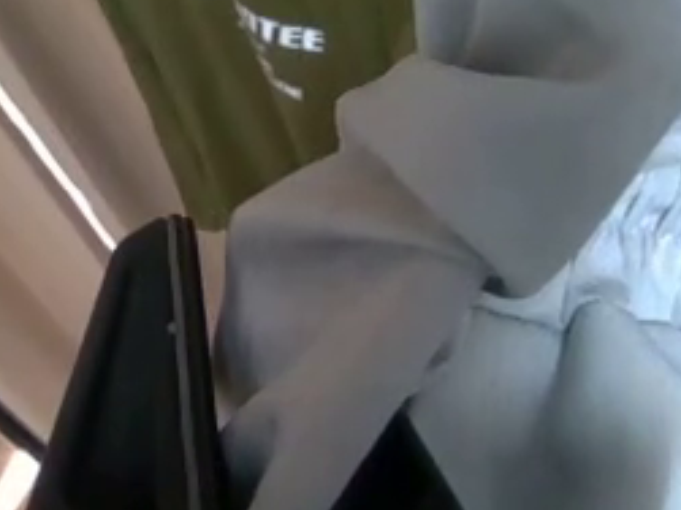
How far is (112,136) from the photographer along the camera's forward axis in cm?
91.8

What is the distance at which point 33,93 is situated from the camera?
2.729 ft

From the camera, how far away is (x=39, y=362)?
1094 millimetres

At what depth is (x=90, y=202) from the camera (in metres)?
0.959

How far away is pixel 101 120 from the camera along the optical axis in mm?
897

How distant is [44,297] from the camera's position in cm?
101.7

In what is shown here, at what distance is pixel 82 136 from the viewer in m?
0.898
